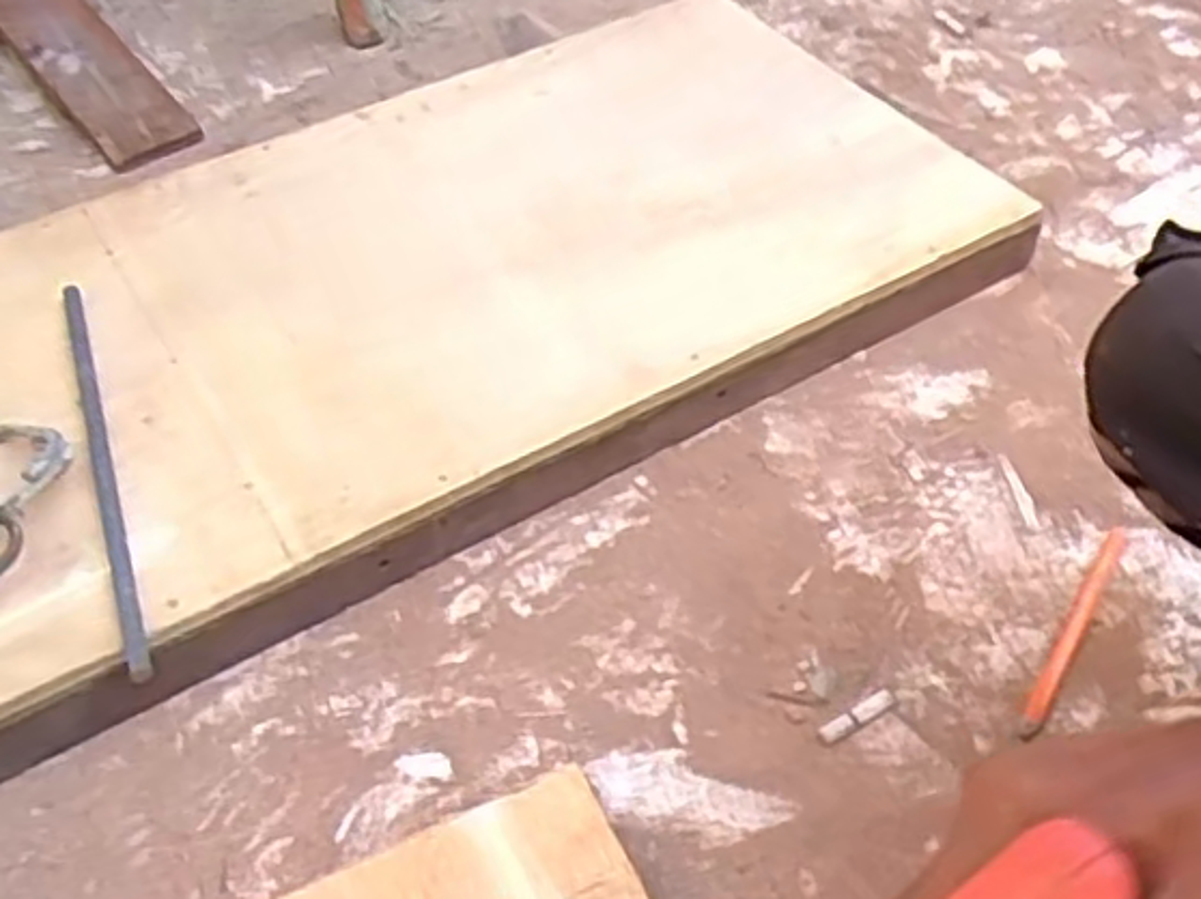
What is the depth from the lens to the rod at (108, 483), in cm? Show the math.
Opposite edges: (68, 285), (143, 683)
Physical span across the view ≈ 23.8 cm
Apparent span = √((143 − 68)² + (683 − 285)²) = 405 px
Focal length ≈ 1210 px
Distance = focal length × physical span ÷ apparent span = 1210 × 23.8 ÷ 405 = 71.1 cm
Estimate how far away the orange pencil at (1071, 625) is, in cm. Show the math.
Opposite edges: (1118, 529), (1023, 740)
Physical span across the view ≈ 13.3 cm
Apparent span = √((1118 − 1023)² + (740 − 529)²) = 231 px
Distance = focal length × physical span ÷ apparent span = 1210 × 13.3 ÷ 231 = 69.7 cm
